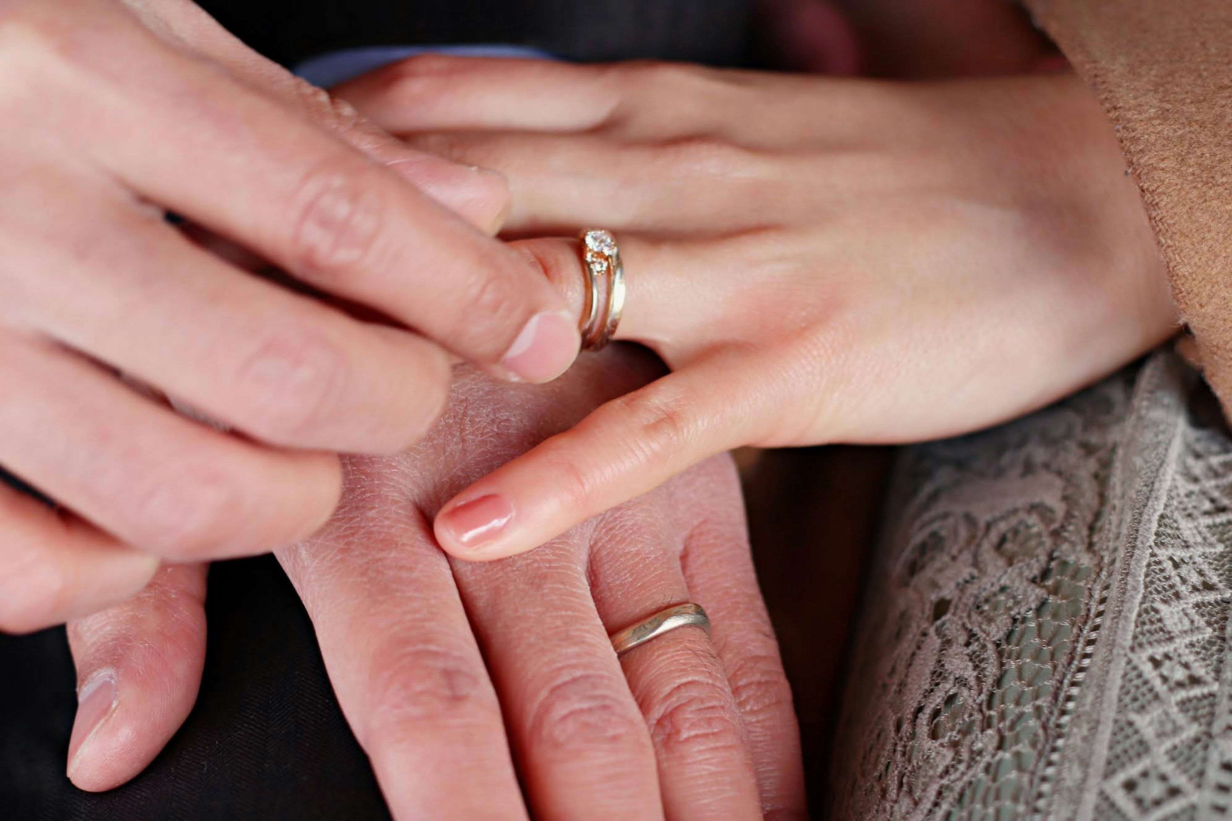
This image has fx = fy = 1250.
- How big is the wedding ring @ (596, 294) along its longest side in mm? Just the number.
= 20
- How far is the wedding ring @ (596, 294) from me, looking through this camera in mm? Just the number.
= 206
